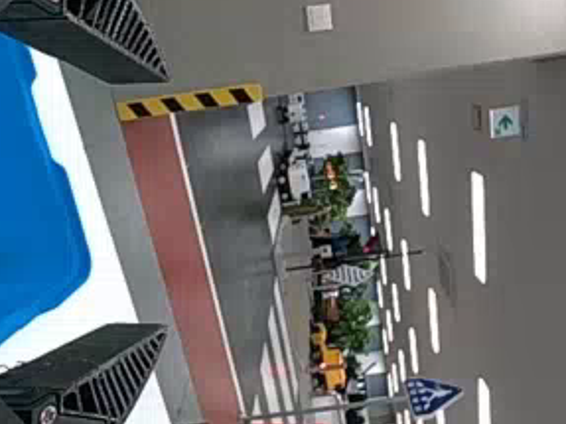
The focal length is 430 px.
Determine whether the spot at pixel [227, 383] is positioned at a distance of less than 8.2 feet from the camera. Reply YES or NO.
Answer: NO
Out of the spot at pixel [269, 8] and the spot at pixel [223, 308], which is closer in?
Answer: spot at pixel [269, 8]
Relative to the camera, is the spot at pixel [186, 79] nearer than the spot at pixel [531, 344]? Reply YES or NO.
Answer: YES
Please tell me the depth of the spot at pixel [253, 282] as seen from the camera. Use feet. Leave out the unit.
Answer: 17.8
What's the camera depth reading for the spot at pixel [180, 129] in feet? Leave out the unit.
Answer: 11.5
